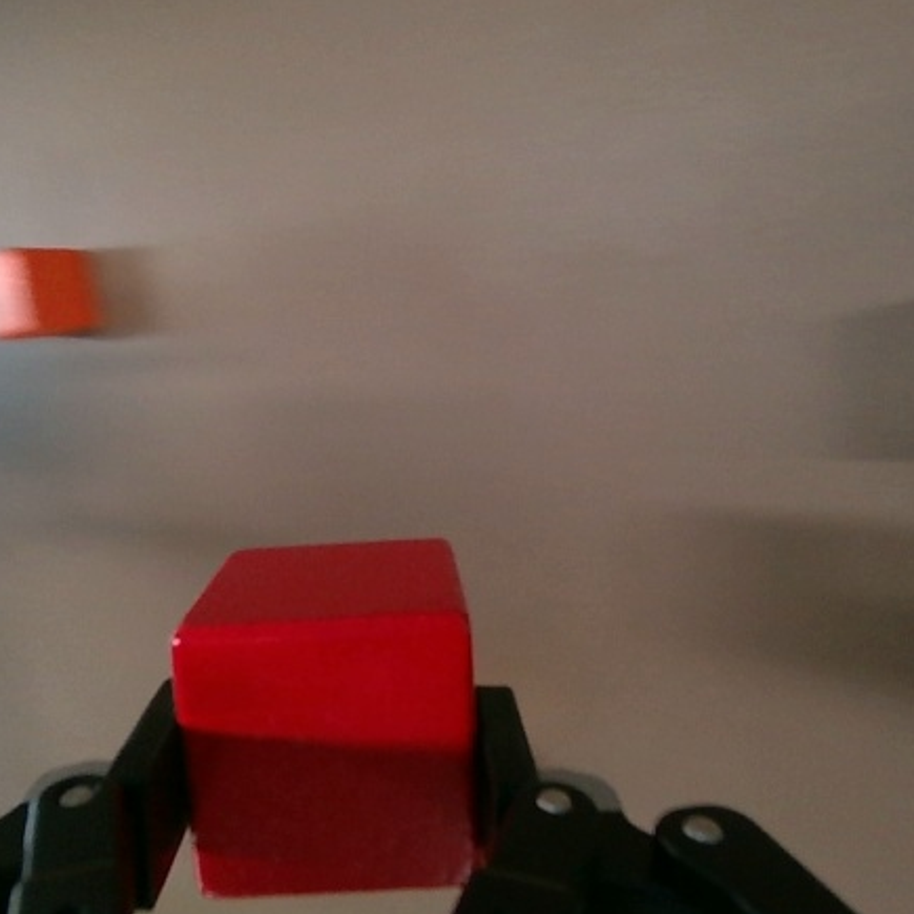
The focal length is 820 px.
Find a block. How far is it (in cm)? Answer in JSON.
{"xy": [328, 715], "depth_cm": 13.4}
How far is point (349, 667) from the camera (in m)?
0.132
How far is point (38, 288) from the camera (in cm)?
48.9
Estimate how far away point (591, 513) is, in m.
0.345
